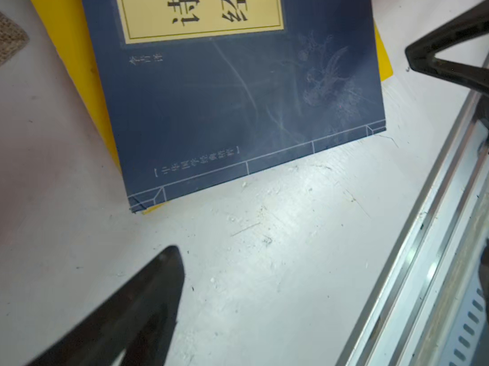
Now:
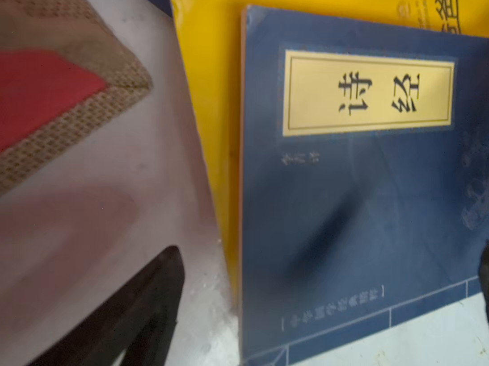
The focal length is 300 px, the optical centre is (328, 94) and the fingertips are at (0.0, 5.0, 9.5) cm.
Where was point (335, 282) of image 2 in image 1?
[194, 143]
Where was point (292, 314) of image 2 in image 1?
[162, 166]
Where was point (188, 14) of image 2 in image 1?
out of view
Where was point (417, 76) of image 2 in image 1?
out of view
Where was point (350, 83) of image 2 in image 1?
[178, 2]
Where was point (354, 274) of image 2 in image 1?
[210, 138]
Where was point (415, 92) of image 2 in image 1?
[243, 5]
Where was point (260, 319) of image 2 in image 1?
[135, 171]
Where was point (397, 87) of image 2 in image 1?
[224, 3]
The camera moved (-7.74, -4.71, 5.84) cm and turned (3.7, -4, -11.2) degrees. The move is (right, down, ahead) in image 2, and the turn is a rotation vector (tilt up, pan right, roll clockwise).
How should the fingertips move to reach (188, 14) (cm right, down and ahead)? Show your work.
Same point in image 1: out of view, so can't triangulate
Estimated depth ≈ 10.7 cm
Right of the camera ≈ -5.0 cm
Down from the camera ≈ -2.7 cm
From the fingertips = (right, down, depth) - fingertips = (-5.0, -2.7, 10.7) - (0.0, 5.0, 9.5) = (-5.0, -7.7, 1.2) cm
If I closed now, would that point be between the fingertips? no
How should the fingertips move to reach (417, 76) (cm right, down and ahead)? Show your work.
Same point in image 1: out of view, so can't triangulate
Estimated depth ≈ 14.4 cm
Right of the camera = (x - centre x) * depth / focal length = (417 - 328) * 14.4 / 300 = 4.3 cm
Down from the camera = (y - centre y) * depth / focal length = (76 - 94) * 14.4 / 300 = -0.9 cm
From the fingertips = (right, down, depth) - fingertips = (4.3, -0.9, 14.4) - (0.0, 5.0, 9.5) = (4.3, -5.9, 4.9) cm
If I closed now, would that point be between the fingertips? no
